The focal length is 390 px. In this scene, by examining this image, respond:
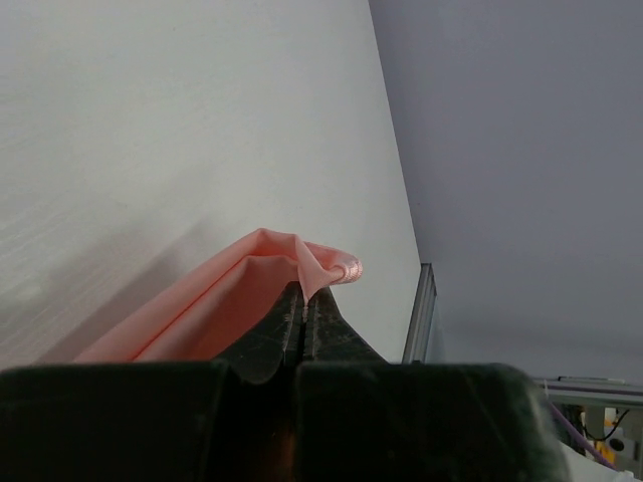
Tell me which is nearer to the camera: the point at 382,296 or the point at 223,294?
the point at 223,294

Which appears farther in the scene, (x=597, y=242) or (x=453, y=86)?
(x=597, y=242)

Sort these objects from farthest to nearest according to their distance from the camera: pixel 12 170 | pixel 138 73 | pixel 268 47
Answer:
1. pixel 268 47
2. pixel 138 73
3. pixel 12 170

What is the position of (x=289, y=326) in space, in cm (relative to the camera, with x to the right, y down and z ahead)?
(-0.9, 2.0, 9.8)

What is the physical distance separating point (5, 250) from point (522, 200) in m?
0.603

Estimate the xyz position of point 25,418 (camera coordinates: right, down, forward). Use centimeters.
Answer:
(-2.4, 1.4, 3.1)

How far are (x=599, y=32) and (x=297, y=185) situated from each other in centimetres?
41.7

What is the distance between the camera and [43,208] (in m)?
0.115

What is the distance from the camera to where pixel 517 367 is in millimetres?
759

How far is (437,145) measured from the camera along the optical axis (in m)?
0.559

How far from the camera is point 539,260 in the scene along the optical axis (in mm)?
617

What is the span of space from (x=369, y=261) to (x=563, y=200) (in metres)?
0.341

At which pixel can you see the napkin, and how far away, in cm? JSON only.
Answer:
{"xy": [202, 312], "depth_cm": 15.1}

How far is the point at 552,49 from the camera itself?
0.456m

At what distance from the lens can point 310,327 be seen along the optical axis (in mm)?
97

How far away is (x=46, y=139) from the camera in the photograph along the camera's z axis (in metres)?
0.116

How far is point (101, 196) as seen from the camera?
5.20 inches

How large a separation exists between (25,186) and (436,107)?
512 millimetres
